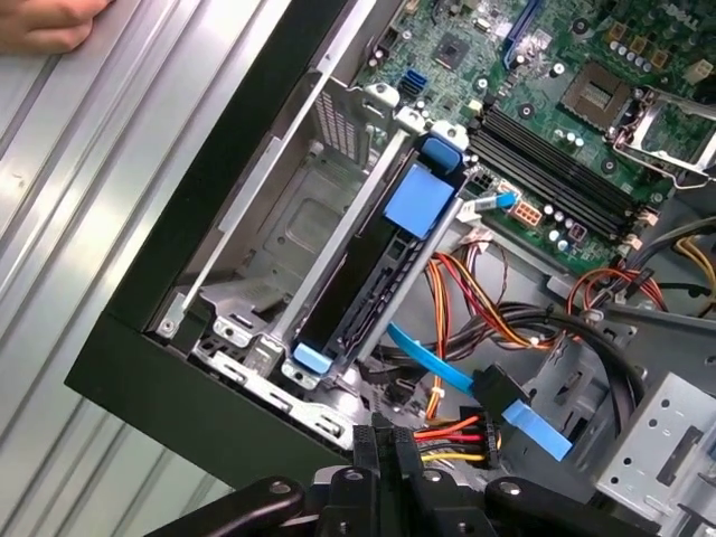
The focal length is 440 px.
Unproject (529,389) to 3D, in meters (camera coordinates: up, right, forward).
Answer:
(-0.077, 0.115, 0.294)

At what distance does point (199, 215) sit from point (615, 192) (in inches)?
11.70

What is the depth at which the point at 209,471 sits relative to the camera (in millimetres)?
182

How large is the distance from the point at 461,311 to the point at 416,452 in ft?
0.773

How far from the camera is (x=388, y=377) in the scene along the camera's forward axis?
0.286 meters

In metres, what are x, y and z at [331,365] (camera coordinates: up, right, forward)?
(-0.040, -0.012, 0.197)

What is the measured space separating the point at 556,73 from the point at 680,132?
0.105 m

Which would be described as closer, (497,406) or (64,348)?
(497,406)

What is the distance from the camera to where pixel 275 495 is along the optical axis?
0.095m

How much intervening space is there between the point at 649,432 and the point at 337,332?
14.4cm

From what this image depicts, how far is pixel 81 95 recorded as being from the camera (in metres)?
0.346

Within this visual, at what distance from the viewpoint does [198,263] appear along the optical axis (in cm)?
18.4

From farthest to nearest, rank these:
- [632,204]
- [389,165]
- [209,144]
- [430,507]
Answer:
[632,204] → [389,165] → [209,144] → [430,507]

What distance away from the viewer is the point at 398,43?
326 millimetres

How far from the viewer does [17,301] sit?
1.157 feet

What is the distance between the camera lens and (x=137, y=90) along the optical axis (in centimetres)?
34.7

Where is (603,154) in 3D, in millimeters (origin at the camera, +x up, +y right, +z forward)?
(90, 186, 332)

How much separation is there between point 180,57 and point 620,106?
0.340 meters

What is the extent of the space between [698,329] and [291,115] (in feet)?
0.761

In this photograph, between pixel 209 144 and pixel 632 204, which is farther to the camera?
pixel 632 204

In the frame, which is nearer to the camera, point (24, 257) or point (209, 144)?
point (209, 144)

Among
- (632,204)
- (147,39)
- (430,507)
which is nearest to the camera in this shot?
(430,507)

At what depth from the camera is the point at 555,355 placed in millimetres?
294
